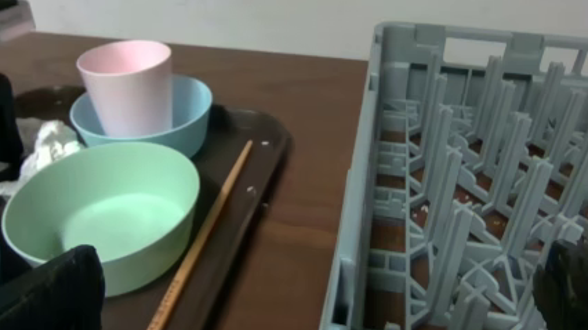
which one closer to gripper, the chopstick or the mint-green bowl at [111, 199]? The chopstick
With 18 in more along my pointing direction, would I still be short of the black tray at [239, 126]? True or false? False
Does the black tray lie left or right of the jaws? Left
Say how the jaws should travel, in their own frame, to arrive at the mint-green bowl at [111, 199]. Left 6.1 in, down 4.9 in, forward 8.3 in
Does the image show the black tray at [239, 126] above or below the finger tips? Above
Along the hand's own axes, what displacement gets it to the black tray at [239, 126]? Left 3.0 in, down 4.8 in, forward 13.1 in
